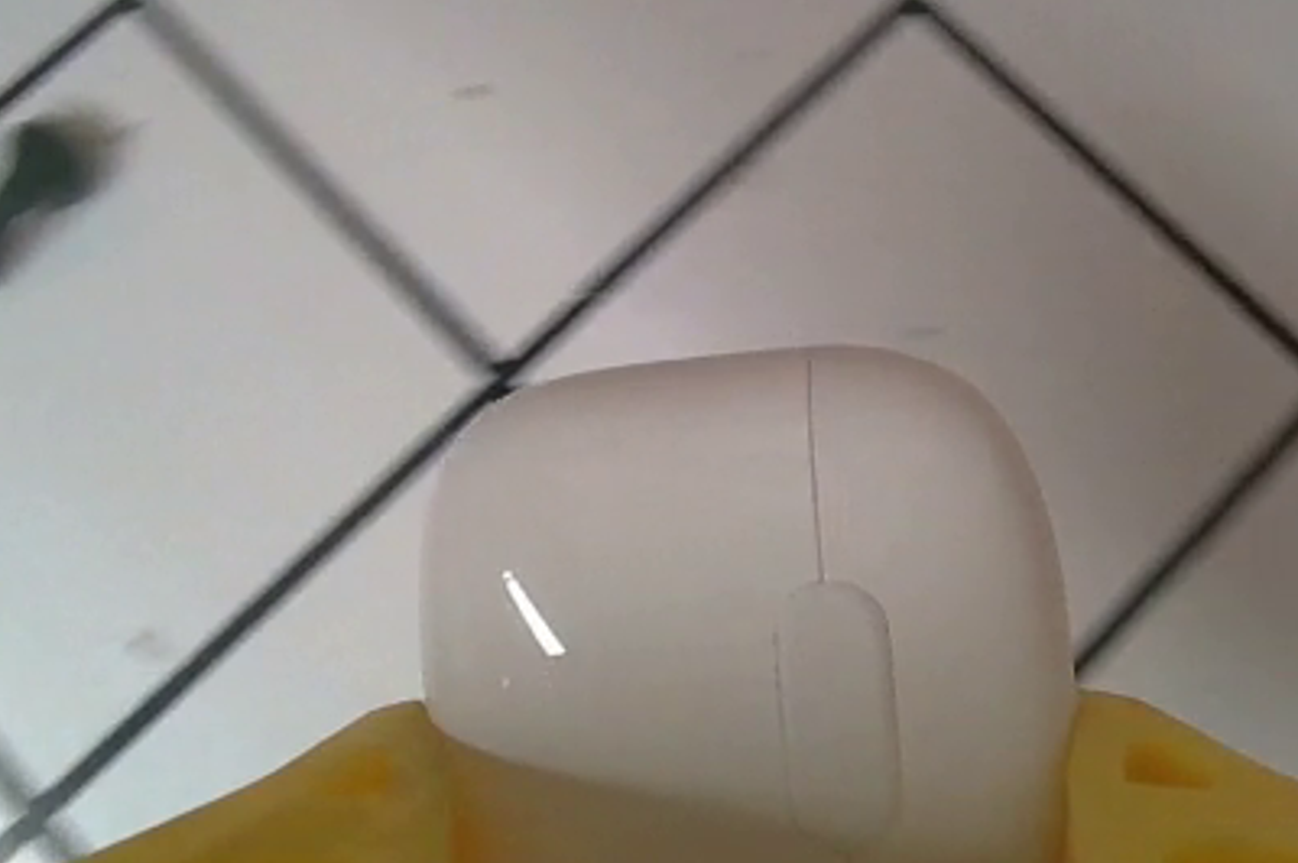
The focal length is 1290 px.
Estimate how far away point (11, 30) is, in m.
0.229
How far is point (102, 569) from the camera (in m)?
0.209
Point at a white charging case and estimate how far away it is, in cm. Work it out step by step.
Location: (747, 624)
Edge pixels: (428, 708), (1065, 655)
Size in the image = sqrt((1065 - 428)^2 + (708 - 655)^2) = 639 px
Physical size ≈ 4.1 cm
Distance from the camera = focal length * physical size / size in the image = 1290 * 4.1 / 639 = 8.3 cm
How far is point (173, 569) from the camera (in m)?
0.209
